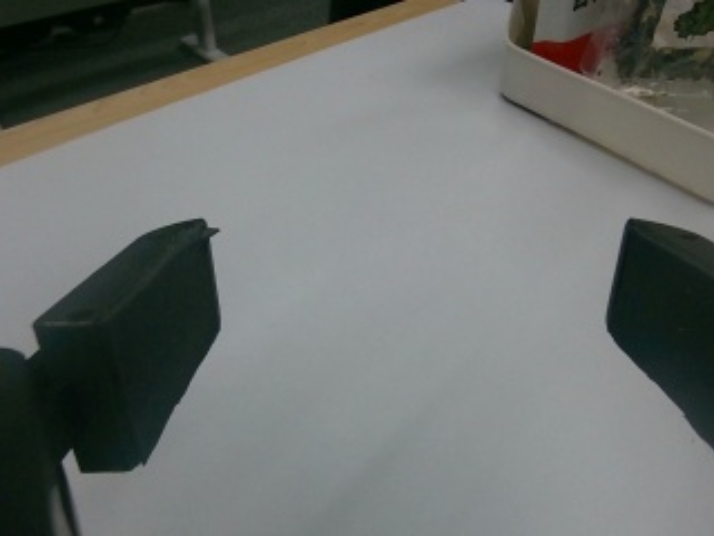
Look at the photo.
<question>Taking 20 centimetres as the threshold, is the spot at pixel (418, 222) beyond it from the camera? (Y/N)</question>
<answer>Y</answer>
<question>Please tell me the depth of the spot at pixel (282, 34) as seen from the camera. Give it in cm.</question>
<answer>203.3 centimetres</answer>
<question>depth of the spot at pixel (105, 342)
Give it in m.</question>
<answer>0.063 metres</answer>
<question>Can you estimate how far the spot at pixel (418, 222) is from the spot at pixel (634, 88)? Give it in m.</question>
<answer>0.209 metres</answer>
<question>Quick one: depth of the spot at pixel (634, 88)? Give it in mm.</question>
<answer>357 millimetres</answer>
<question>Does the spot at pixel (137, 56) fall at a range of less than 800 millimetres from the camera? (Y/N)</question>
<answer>N</answer>
